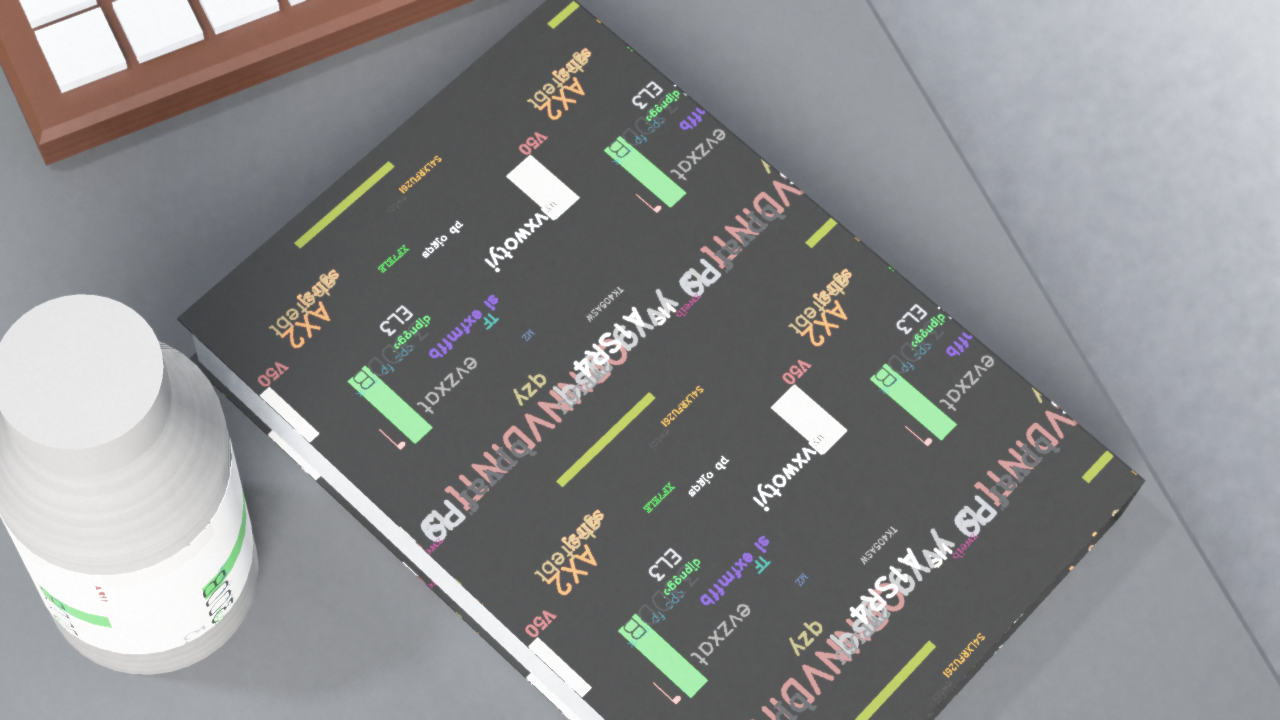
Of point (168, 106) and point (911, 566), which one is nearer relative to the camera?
point (911, 566)

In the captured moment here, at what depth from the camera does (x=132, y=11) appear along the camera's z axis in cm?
57.0

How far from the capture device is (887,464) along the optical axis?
52.9cm

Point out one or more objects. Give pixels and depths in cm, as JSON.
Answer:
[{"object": "bottle", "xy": [122, 487], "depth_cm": 44.5}]

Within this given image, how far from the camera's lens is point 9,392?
43.1 centimetres

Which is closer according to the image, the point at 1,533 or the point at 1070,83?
the point at 1,533

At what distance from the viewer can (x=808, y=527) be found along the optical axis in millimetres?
522

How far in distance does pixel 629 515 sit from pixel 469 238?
74mm

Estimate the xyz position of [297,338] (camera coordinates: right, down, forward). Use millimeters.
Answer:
(-74, -5, 532)

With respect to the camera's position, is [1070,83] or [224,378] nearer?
[224,378]

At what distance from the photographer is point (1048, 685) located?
0.54 meters

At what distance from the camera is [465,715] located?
52.4 centimetres

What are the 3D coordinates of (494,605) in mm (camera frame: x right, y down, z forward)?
(-30, 51, 510)

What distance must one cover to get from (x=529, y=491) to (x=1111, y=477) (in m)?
0.13

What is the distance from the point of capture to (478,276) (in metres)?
0.54

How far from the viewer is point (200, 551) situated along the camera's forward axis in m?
0.48

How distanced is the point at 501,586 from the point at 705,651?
4.5 cm

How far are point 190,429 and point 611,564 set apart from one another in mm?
103
